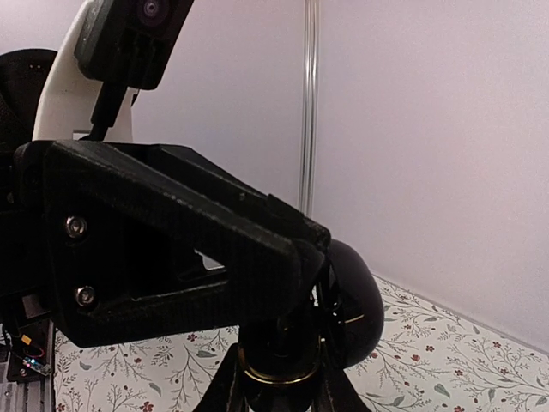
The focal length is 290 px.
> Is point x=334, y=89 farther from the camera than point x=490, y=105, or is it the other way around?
Of the pair point x=334, y=89 and point x=490, y=105, the one farther out is point x=334, y=89.
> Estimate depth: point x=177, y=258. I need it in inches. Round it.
The range from the camera to point x=177, y=258 is 4 in.
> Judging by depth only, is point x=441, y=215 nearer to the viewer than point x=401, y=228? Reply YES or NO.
YES
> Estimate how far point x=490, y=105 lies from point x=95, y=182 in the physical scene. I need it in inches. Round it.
The Euclidean distance from point x=95, y=182 to point x=490, y=105 measures 24 in.
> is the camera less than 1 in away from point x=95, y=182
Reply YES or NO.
NO
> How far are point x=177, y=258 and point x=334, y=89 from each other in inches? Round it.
Measured point to point, point x=177, y=258 and point x=334, y=89 are 31 in apart.
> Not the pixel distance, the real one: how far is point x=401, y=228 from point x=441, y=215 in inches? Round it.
The segment joining point x=401, y=228 and point x=441, y=215 has a length of 4 in.
